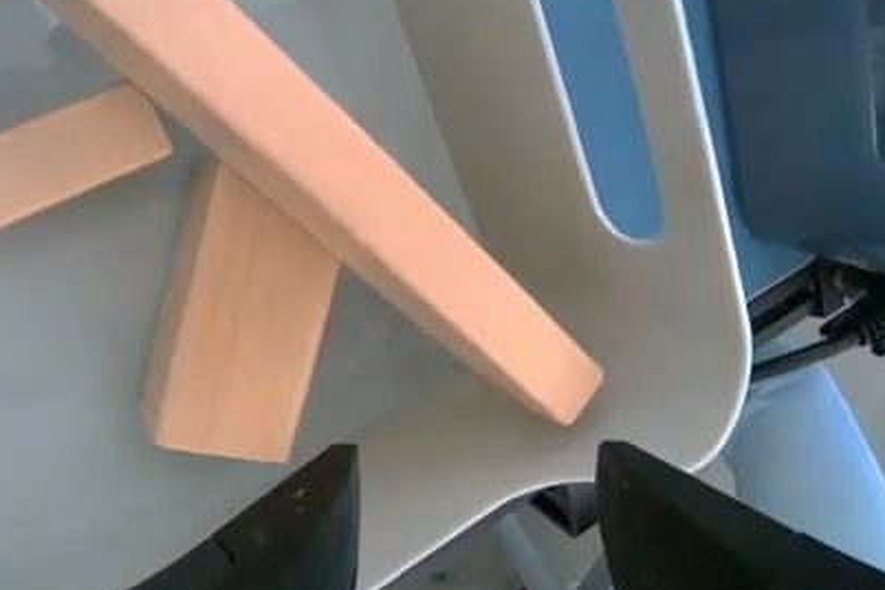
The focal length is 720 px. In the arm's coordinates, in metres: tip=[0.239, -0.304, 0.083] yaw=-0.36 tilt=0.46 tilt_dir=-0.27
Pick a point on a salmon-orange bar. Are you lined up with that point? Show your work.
Salmon-orange bar: pixel (139, 3)
Going straight down, the gripper lands at: (330, 363)
Error right in the image ~ -0.038 m
Error up in the image ~ 0.069 m
Image right, in the arm's axes = (cos(yaw), sin(yaw)) = (cos(-0.36), sin(-0.36)) = (0.936, -0.352)
Image up, in the arm's axes = (-sin(yaw), cos(yaw)) = (0.352, 0.936)
Move = error right * image right + error up * image up = -0.038 * (0.936, -0.352) + 0.069 * (0.352, 0.936) = (-0.011, 0.078) m
Target = tip + move = (0.239, -0.304) + (-0.011, 0.078) = (0.228, -0.226) m
Length of the move = sqrt((-0.011)**2 + 0.078**2) = 0.079 m
Lined up (within 0.02 m)? 0.079 >= 0.02, so no
